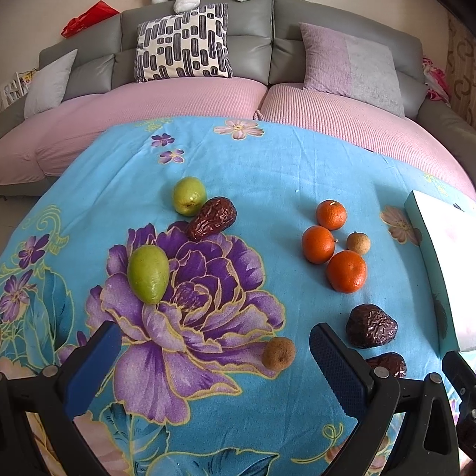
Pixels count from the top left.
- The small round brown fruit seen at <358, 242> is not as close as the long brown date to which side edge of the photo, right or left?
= left
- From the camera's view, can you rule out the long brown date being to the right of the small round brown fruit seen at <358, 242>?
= yes
